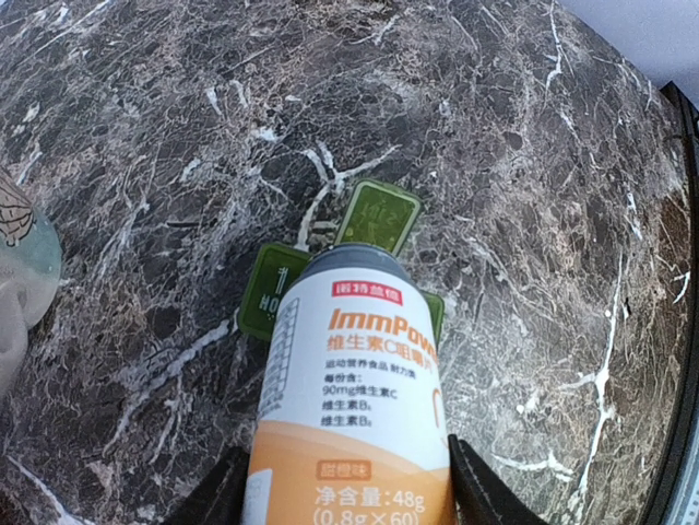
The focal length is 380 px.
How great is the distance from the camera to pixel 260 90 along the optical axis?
20.7 centimetres

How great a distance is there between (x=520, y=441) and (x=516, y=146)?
0.635 ft

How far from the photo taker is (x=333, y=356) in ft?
0.283

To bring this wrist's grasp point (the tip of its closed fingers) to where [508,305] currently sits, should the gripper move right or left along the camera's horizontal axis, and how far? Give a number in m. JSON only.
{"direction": "right", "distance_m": 0.095}

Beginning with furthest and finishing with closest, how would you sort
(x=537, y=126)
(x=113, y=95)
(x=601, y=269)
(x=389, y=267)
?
(x=537, y=126), (x=601, y=269), (x=113, y=95), (x=389, y=267)

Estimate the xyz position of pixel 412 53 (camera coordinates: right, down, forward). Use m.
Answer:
(0.052, -0.153, 0.240)

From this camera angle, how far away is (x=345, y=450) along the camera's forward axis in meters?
0.068

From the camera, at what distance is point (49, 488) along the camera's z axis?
0.128m

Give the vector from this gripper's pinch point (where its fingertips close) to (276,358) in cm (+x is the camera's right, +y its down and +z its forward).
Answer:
(-1.9, -2.9, 0.3)

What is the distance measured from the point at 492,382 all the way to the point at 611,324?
11.4 centimetres

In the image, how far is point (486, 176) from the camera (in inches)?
8.76

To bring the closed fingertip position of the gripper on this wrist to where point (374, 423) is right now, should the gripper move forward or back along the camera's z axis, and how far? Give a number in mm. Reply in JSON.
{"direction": "back", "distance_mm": 20}

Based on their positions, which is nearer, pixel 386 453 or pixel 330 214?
pixel 386 453

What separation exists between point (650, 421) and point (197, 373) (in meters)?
0.320

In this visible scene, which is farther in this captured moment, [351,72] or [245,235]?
[351,72]

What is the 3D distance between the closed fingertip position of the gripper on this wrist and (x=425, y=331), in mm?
43

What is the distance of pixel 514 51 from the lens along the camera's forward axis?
0.270 m

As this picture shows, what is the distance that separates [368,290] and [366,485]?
5.4cm

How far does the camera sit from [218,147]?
0.192m

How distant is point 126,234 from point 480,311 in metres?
0.194

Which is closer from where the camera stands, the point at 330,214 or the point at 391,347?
the point at 391,347

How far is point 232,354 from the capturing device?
167mm

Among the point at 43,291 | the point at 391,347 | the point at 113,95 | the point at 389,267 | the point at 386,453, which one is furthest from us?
the point at 113,95

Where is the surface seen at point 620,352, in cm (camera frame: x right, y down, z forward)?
(20.2, 6.4, 21.2)

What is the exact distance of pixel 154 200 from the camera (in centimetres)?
17.8

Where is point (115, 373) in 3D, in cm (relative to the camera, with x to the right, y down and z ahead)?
(-10.8, 5.2, 15.3)

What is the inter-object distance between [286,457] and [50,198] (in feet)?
0.642
